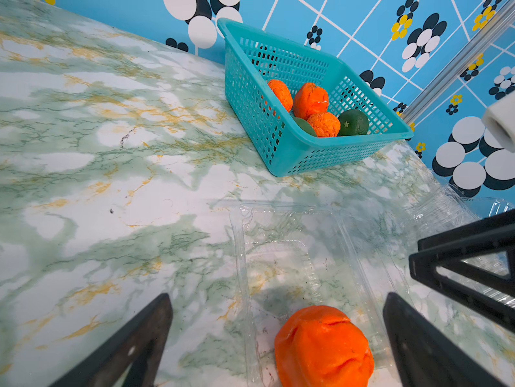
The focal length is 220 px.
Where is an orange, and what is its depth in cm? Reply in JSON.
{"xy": [322, 351], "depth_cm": 15.3}
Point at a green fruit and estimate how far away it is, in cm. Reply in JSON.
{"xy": [354, 120], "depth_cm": 46.0}
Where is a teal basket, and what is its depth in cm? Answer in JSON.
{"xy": [264, 57], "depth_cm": 41.0}
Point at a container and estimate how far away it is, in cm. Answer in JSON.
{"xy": [300, 269], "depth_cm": 25.6}
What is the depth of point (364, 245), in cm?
33.1
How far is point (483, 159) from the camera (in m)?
0.630
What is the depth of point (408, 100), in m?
0.797
